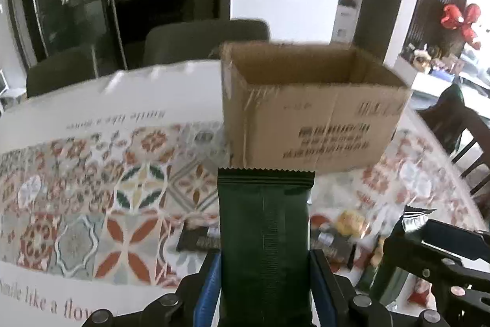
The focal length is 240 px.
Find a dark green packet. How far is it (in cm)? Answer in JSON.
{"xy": [264, 217], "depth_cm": 11.2}
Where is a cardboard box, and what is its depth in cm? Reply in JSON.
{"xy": [321, 108], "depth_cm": 24.7}
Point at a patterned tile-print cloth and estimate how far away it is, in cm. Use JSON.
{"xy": [98, 206], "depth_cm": 29.7}
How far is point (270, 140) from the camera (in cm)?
26.6
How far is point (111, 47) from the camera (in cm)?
112.0
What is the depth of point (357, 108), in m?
0.258
